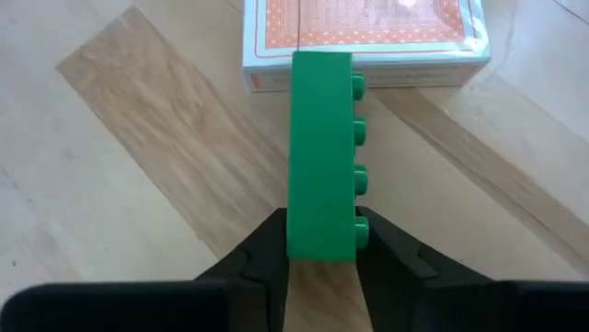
The estimated depth of pixel (x=219, y=136) from the camera is 4.9 inches.
The z-distance from the camera to pixel (x=390, y=183) is 4.6 inches.
The straight-line distance between pixel (x=576, y=227) and pixel (x=219, y=136) is 5.5 inches.
